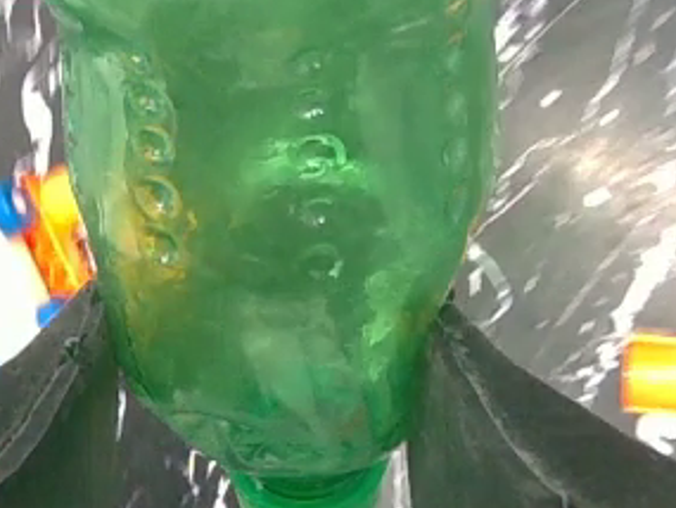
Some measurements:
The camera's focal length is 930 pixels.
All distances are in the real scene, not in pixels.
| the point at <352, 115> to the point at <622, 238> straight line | 334 millimeters |
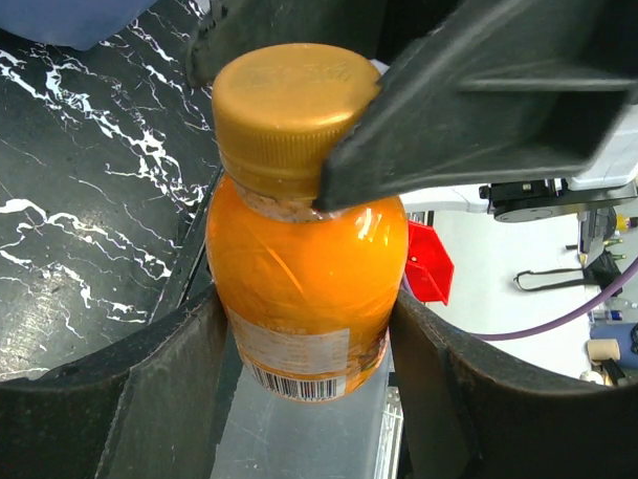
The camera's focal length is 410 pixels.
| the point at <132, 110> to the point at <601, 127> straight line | 501 millimeters |
